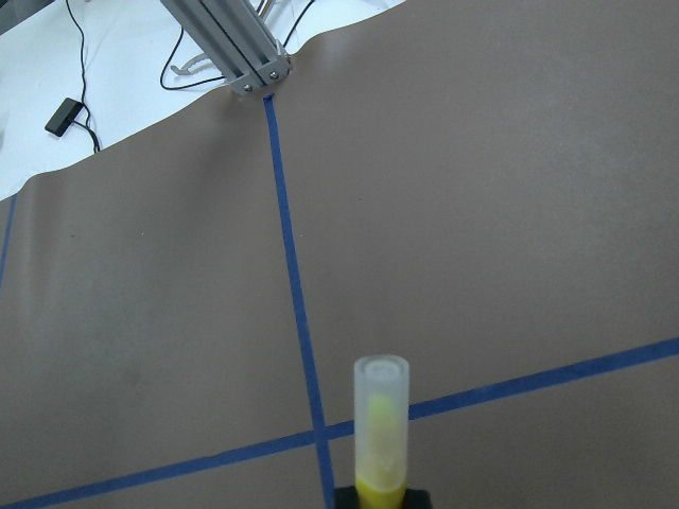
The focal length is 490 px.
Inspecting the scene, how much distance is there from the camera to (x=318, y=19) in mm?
707

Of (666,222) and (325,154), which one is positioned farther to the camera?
(325,154)

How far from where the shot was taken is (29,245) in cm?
60.2

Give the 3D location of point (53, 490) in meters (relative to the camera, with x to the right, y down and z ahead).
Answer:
(-0.260, 0.217, 0.443)

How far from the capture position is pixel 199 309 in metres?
0.459

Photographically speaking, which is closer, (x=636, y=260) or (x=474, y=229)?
(x=636, y=260)

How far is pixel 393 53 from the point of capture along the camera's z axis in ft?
1.599

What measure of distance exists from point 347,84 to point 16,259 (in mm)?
458

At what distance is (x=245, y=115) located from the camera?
21.22 inches

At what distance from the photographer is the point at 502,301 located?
352mm

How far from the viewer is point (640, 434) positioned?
28.9 centimetres

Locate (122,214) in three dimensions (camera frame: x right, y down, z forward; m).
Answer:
(-0.247, -0.043, 0.557)

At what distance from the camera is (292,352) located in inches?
15.84

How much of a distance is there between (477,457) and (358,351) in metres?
0.113

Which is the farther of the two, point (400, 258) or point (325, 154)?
point (325, 154)

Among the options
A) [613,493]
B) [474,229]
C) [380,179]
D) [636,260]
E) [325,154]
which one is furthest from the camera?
[325,154]

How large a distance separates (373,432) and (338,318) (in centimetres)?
24.7

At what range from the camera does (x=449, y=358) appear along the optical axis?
35.1 cm

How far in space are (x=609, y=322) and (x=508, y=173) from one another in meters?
0.136

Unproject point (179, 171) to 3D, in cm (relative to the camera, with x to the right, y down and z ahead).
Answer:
(-17.8, -9.1, 54.7)

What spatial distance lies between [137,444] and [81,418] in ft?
0.259

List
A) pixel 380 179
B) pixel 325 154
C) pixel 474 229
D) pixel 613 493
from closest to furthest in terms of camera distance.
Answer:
pixel 613 493, pixel 474 229, pixel 380 179, pixel 325 154

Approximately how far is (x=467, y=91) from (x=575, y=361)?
24.7 centimetres
